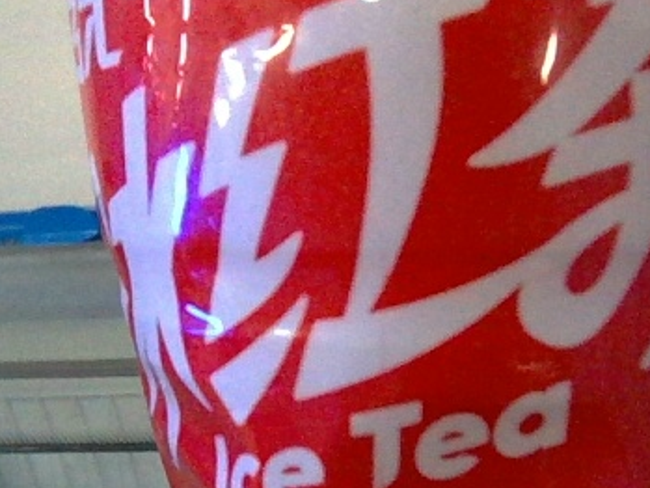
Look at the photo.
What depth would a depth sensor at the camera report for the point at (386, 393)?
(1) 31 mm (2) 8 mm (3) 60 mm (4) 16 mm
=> (3)
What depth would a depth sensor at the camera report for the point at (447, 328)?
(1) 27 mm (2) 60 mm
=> (2)
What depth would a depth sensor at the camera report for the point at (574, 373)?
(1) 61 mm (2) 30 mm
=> (1)
